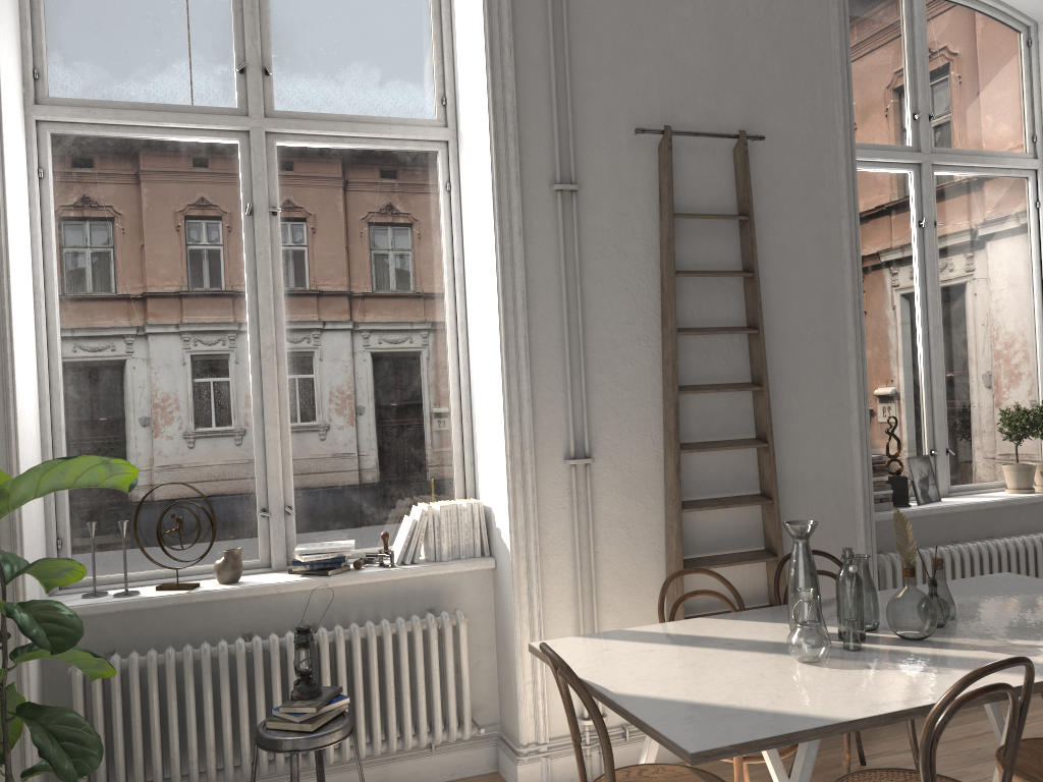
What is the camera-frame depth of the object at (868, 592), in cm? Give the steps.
Edge pixels: (863, 554), (874, 631)
True size parallel to the image plane ≈ 26.8 cm
Size in pixels = √((874 - 863)² + (631 - 554)²) = 78 px
Focal length ≈ 900 px
Distance from the camera = focal length · true size / size in pixels = 900 · 26.8 / 78 = 309.2 cm
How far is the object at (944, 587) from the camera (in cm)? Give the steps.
Edge pixels: (937, 557), (953, 618)
True size parallel to the image plane ≈ 22.6 cm
Size in pixels = √((953 - 937)² + (618 - 557)²) = 63 px
Distance from the camera = focal length · true size / size in pixels = 900 · 22.6 / 63 = 322.9 cm
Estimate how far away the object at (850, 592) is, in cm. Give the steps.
Edge pixels: (847, 547), (852, 650)
True size parallel to the image plane ≈ 34.2 cm
Size in pixels = √((852 - 847)² + (650 - 547)²) = 103 px
Distance from the camera = focal length · true size / size in pixels = 900 · 34.2 / 103 = 298.8 cm
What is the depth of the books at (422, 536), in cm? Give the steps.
Edge pixels: (425, 510), (416, 563)
True size parallel to the image plane ≈ 23.9 cm
Size in pixels = √((425 - 416)² + (563 - 510)²) = 54 px
Distance from the camera = focal length · true size / size in pixels = 900 · 23.9 / 54 = 398.3 cm
